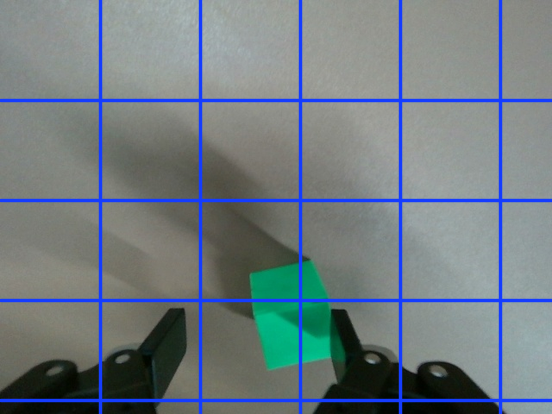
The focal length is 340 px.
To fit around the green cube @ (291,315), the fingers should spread 32 millimeters.
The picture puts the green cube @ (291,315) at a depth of 138 millimeters.
